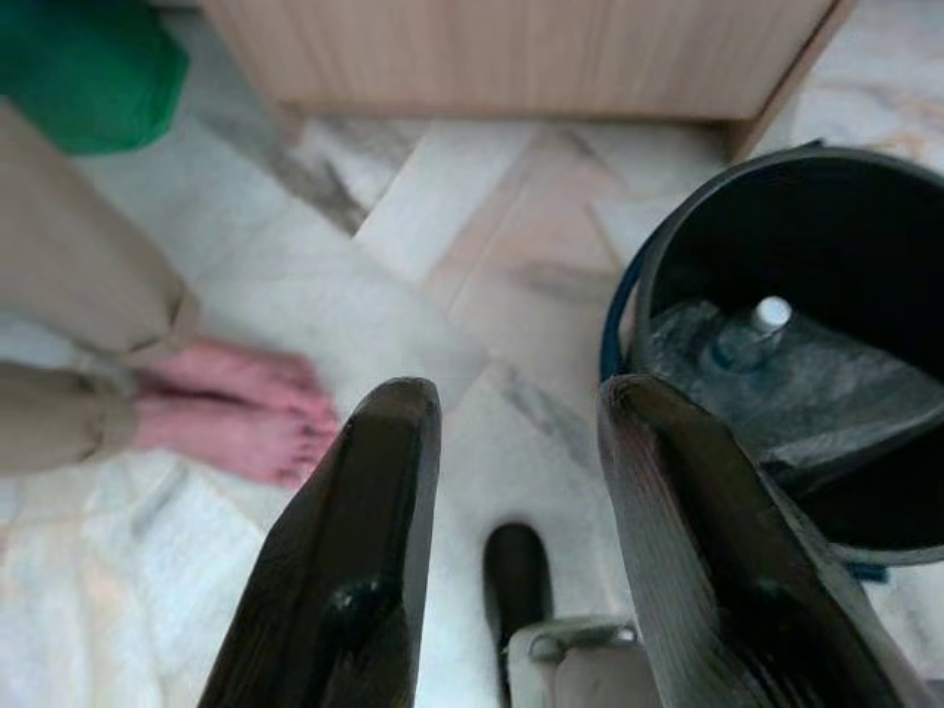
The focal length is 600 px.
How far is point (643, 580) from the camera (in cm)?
8.2
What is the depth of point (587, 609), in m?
0.610
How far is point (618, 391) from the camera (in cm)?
9.2
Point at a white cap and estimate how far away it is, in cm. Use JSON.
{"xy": [772, 316], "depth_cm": 53.2}
